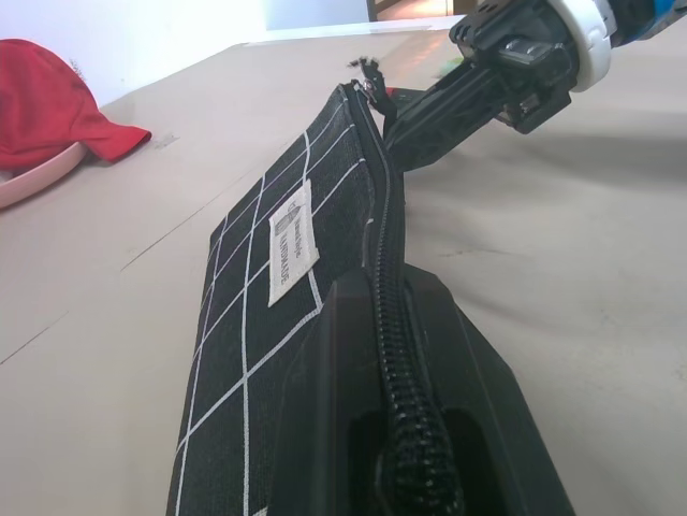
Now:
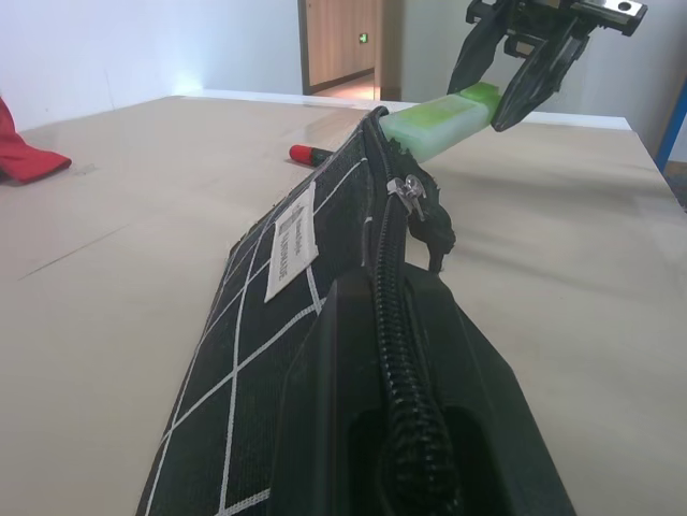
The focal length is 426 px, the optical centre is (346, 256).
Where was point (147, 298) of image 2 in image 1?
hidden
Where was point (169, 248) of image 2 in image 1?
hidden
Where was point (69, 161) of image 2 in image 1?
[149, 134]
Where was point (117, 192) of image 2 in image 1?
[195, 162]
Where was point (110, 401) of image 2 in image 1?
hidden
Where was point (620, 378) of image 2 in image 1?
out of view
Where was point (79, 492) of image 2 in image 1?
hidden
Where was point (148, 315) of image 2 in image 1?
hidden
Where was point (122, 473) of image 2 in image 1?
hidden
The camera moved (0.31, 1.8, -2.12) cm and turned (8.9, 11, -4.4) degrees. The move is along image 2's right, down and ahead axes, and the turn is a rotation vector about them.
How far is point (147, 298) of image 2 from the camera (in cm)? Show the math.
Same point in image 1: hidden, so can't triangulate
Estimated depth ~ 24.4 cm
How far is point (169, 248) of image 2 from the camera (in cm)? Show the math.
Same point in image 1: hidden, so can't triangulate
Estimated depth ~ 29.4 cm
